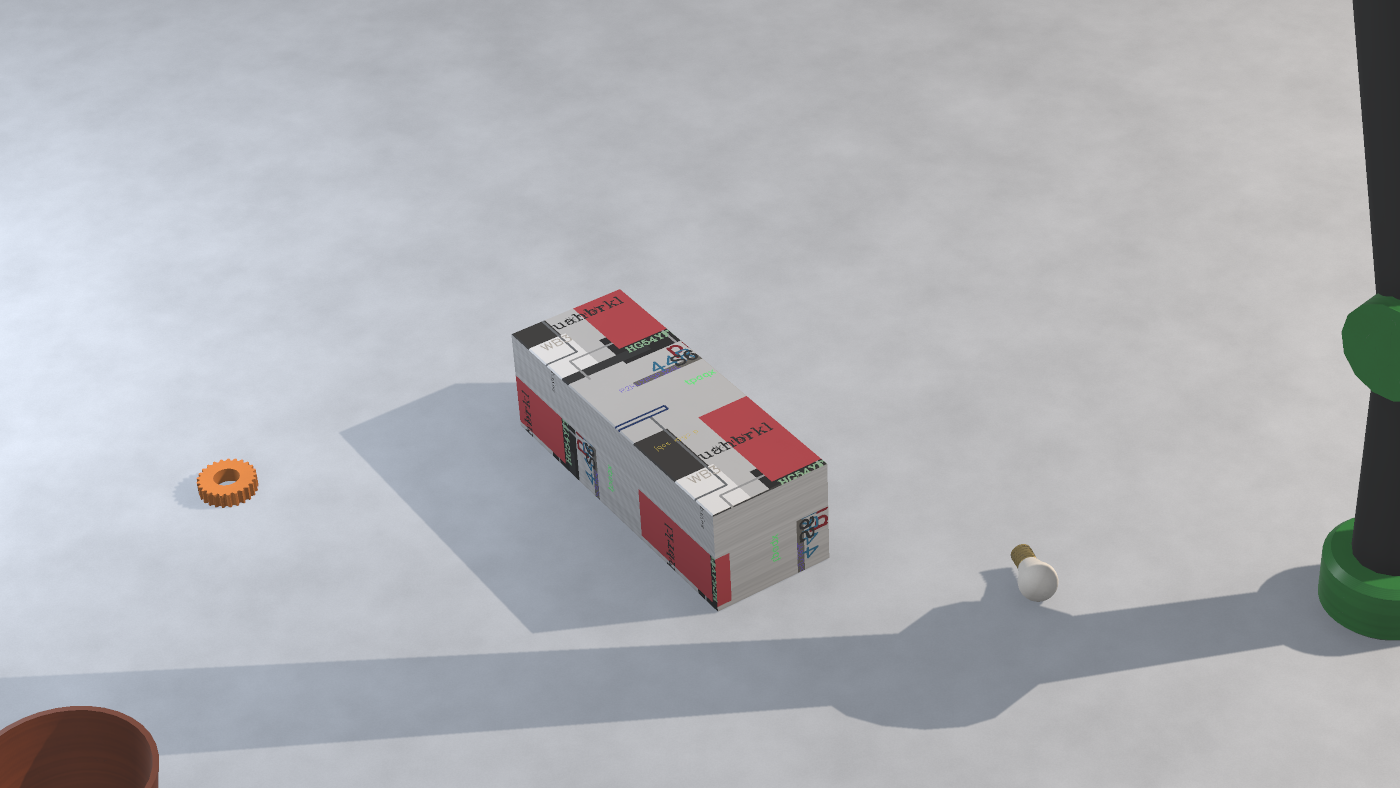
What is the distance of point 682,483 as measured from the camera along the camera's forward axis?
1.484 meters

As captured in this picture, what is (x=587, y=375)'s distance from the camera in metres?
1.563

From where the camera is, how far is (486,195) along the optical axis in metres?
1.838

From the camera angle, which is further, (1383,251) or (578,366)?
(578,366)

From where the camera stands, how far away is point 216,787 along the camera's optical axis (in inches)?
55.62

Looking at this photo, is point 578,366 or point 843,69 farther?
point 843,69

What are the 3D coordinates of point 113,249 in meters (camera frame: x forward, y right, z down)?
(1.806, -0.375, -0.092)

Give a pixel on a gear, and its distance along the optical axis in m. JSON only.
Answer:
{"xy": [230, 491], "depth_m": 1.588}

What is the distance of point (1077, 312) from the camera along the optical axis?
5.594ft

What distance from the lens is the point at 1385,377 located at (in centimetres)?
137.2

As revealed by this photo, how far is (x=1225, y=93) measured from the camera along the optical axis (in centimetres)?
189.9

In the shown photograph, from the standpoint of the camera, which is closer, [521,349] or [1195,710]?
[1195,710]

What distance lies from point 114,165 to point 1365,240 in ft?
2.683

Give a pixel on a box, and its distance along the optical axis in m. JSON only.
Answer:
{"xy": [672, 448], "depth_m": 1.508}

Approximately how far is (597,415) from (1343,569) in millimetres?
404

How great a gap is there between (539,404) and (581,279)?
17.3 centimetres

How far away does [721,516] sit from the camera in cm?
146.5

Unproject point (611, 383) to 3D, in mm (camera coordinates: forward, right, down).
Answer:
(1556, -49, -6)

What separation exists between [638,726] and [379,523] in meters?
0.225
